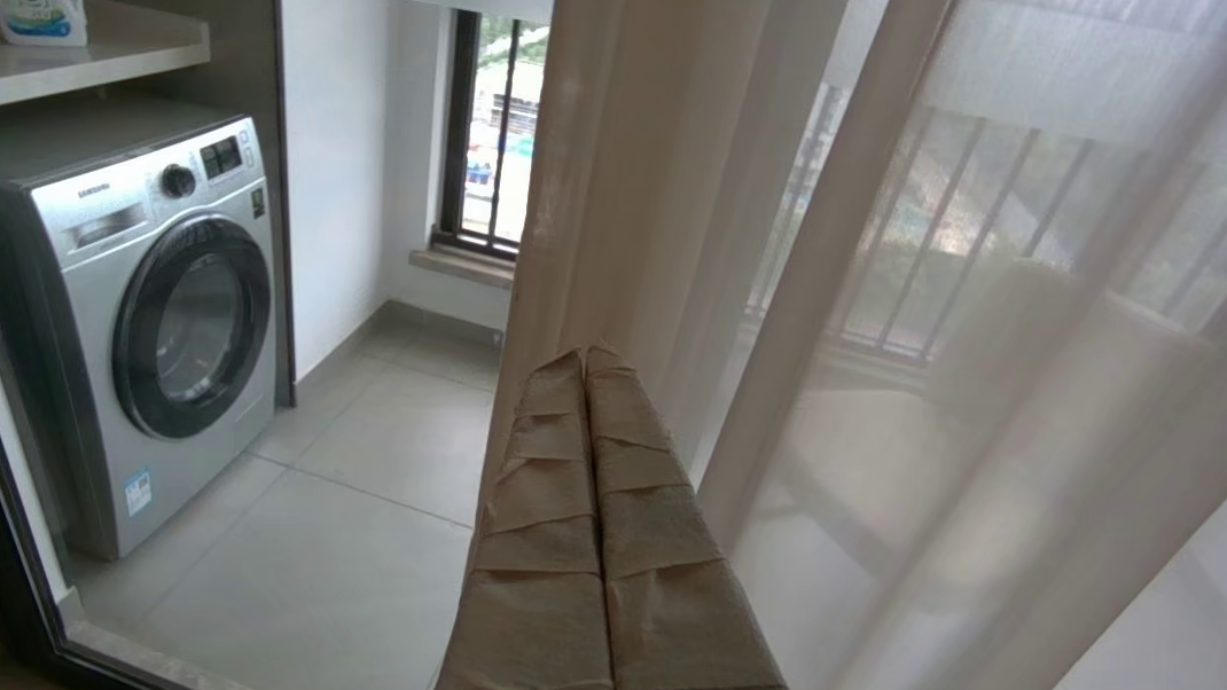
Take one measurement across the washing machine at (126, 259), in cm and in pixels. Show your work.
Actual span ≈ 84.0 cm
Edge pixels: (92, 99), (179, 508)
Apparent span = √((179 − 92)² + (508 − 99)²) = 418 px
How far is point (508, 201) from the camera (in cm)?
226.4
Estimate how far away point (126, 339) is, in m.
1.31
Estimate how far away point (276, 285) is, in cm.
177.6
